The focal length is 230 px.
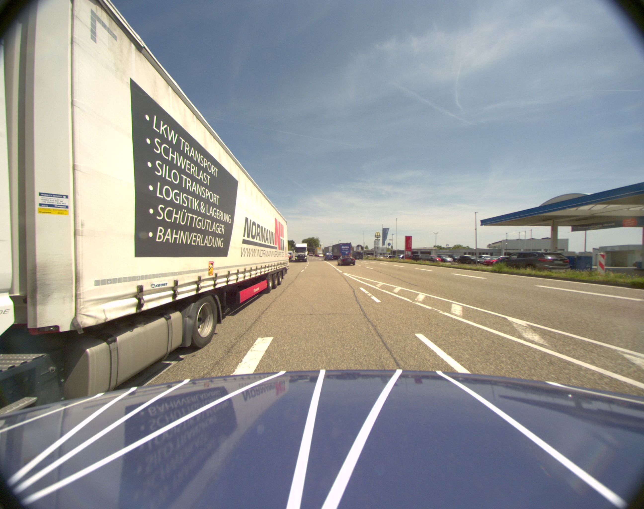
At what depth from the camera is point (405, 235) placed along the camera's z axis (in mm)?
36451

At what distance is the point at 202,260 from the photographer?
3.71 metres

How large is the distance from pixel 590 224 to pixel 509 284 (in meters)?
18.6

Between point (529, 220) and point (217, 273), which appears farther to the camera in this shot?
point (529, 220)

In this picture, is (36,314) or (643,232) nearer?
(36,314)

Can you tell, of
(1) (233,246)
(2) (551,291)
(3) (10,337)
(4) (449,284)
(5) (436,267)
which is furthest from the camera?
(5) (436,267)

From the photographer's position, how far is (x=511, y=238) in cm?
6884

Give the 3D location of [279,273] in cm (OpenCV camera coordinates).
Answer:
(-227, 86, 1166)

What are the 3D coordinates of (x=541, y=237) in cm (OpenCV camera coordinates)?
(6334, -551, 6569)

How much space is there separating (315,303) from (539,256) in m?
15.2

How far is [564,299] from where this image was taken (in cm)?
706

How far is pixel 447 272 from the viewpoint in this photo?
16543mm

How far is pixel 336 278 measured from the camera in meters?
14.8

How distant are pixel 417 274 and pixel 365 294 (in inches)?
320

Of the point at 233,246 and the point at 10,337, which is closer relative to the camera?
the point at 10,337

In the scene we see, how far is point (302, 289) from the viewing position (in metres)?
11.0

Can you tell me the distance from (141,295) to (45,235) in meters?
0.94

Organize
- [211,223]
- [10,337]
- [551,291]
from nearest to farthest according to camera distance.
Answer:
[10,337] < [211,223] < [551,291]

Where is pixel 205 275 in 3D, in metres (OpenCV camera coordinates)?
(-2.01, 0.32, 3.85)

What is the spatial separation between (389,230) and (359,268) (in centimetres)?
2801

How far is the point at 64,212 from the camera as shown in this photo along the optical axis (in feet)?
6.00

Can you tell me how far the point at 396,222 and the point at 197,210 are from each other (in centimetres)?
4074

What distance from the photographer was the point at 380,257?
46310 mm
